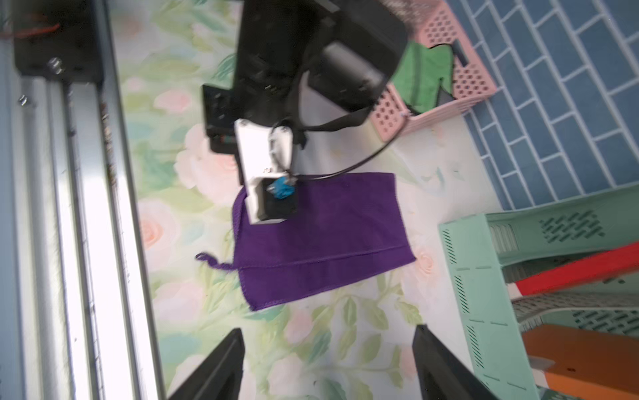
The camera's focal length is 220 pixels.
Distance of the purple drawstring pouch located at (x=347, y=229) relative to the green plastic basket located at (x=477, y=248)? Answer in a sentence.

It's about 223 mm.

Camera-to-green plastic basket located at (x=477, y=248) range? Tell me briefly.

Looks like 377 mm.

